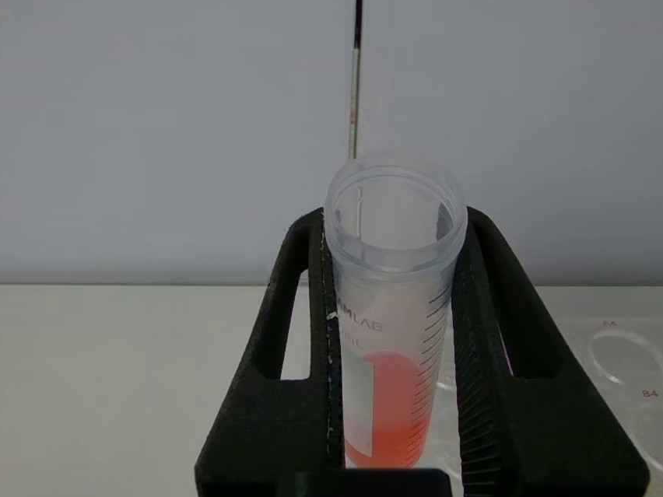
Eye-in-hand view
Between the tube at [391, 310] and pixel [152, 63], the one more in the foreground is the tube at [391, 310].
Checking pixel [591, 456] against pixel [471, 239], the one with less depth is pixel [591, 456].
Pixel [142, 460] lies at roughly 0.243 m from the camera.
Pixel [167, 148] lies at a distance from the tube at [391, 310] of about 0.210 m.
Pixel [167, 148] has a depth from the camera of 0.288 m.
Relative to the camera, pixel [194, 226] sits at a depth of 0.323 m.
